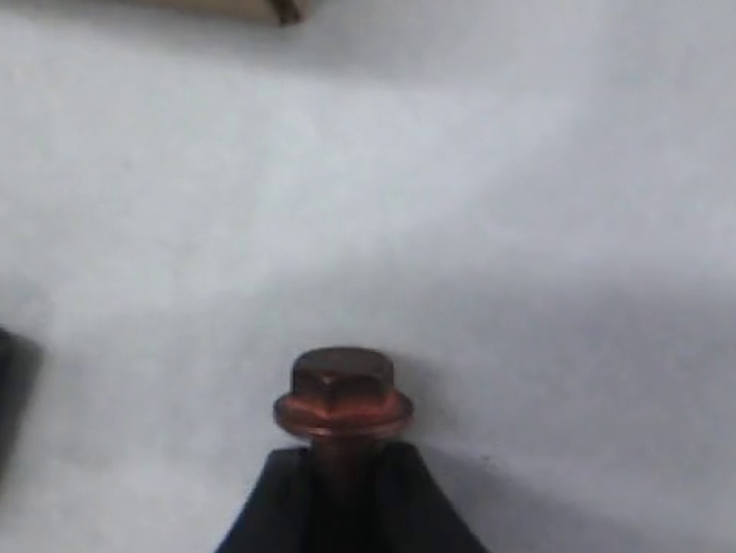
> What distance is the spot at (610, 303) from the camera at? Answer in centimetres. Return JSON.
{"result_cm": 11.5}
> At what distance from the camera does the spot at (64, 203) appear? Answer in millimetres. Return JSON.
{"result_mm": 116}
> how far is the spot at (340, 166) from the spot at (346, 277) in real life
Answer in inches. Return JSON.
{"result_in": 0.7}
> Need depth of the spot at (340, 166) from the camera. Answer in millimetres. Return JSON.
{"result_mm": 114}
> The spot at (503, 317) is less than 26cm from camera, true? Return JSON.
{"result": true}
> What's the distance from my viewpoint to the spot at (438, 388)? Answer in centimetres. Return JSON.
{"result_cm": 11.7}
